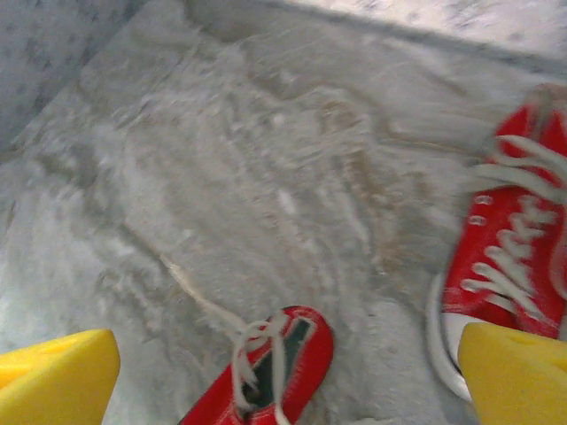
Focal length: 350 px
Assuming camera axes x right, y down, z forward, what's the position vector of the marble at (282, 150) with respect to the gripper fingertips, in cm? (-0.4, -10.6, 30.3)
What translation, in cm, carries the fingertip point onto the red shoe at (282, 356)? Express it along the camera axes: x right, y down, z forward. (-0.3, 6.6, 15.0)
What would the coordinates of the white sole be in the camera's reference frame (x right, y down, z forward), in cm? (11.5, 11.2, 24.1)
